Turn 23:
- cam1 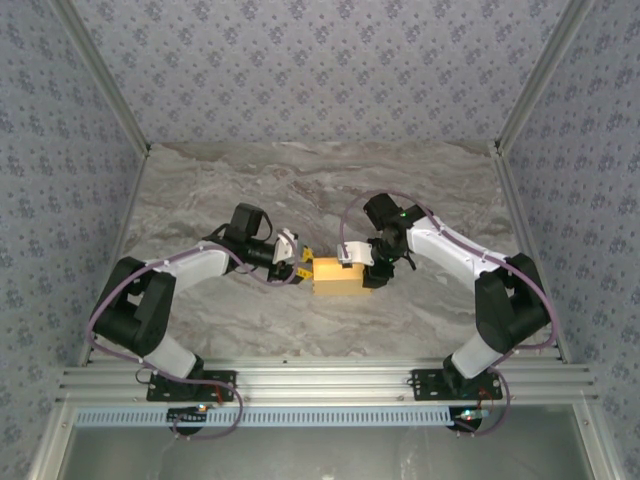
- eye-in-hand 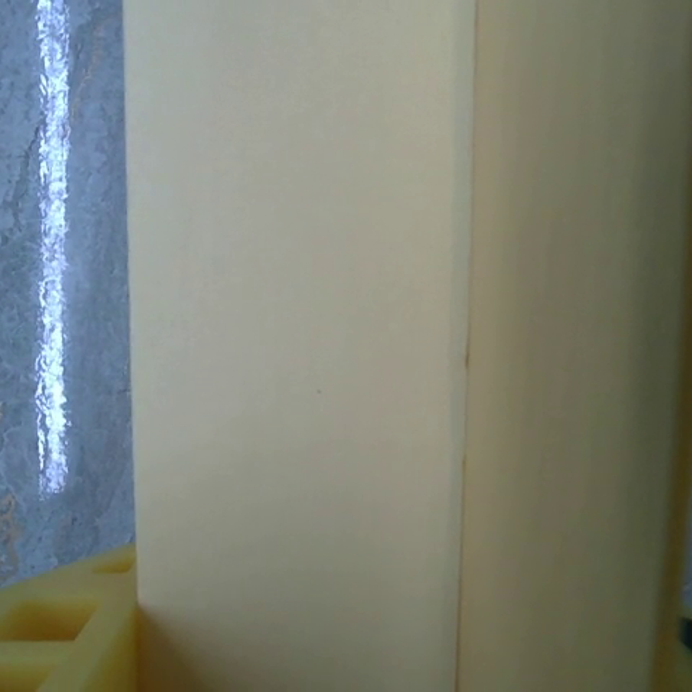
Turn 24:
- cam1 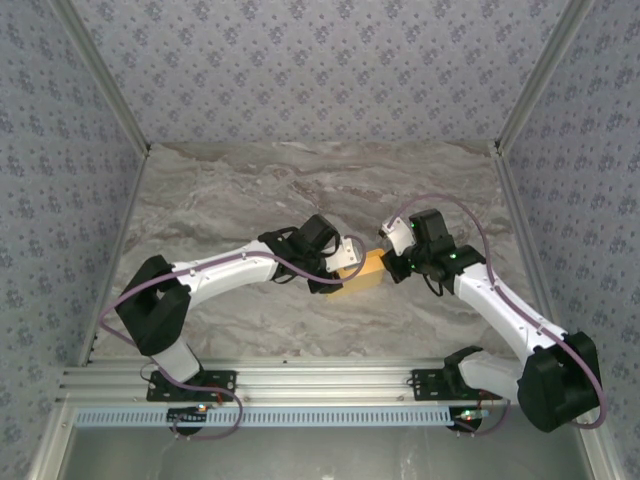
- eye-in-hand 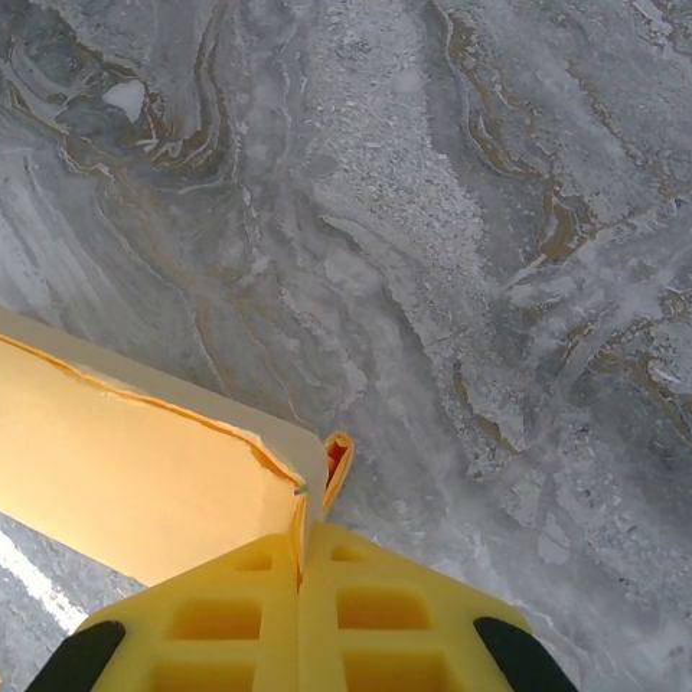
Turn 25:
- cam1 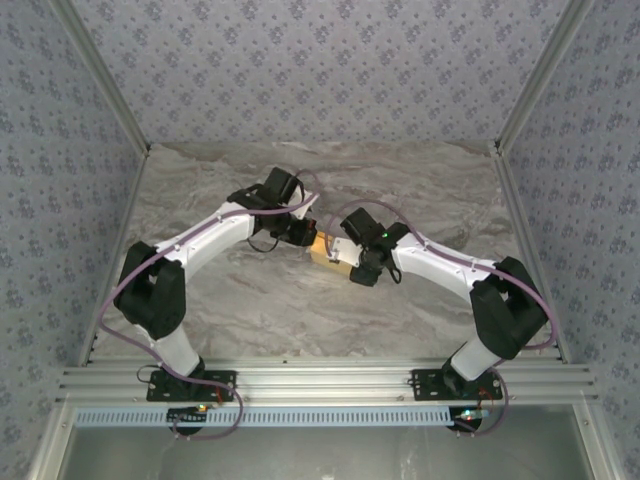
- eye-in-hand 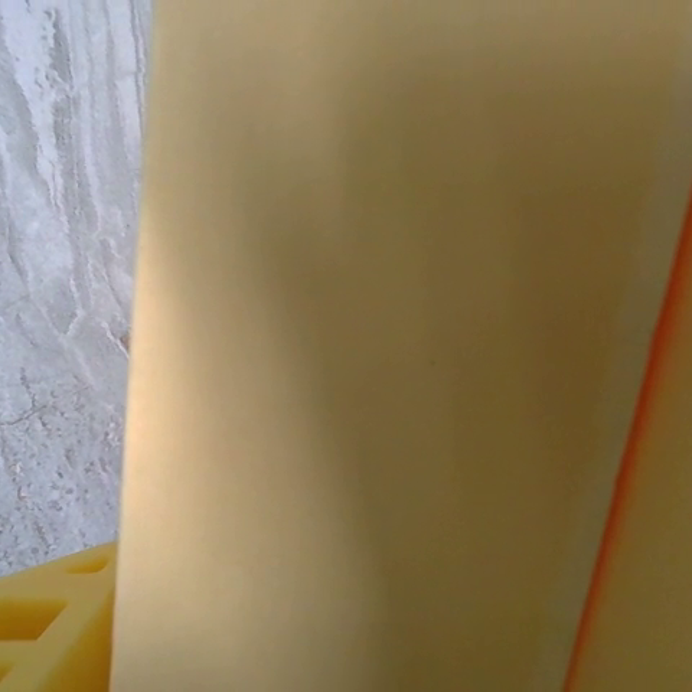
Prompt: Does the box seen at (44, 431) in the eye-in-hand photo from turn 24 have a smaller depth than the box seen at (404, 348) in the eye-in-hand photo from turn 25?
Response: no

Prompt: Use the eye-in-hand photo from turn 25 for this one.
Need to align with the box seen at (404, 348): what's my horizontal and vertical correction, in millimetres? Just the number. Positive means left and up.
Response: (-9, 50)

